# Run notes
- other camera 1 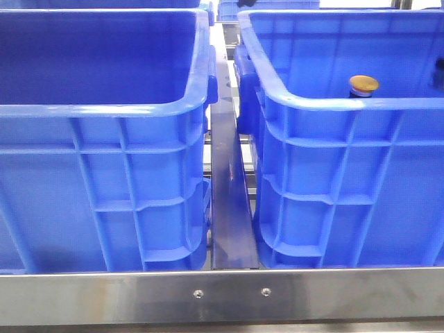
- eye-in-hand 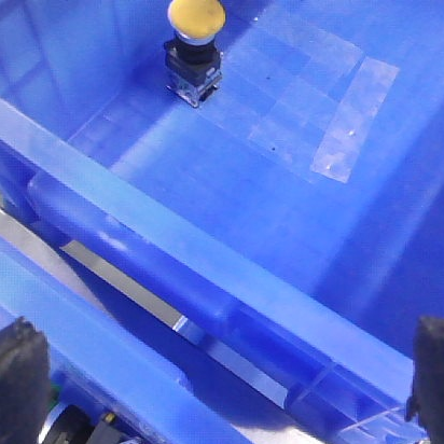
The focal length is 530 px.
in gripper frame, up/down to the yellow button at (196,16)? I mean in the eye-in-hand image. The yellow button at (196,16) is 8.4cm up.
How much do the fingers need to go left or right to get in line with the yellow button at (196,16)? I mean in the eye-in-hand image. Something like 1.3cm left.
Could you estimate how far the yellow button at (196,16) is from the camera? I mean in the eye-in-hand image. Looks like 34.8cm.
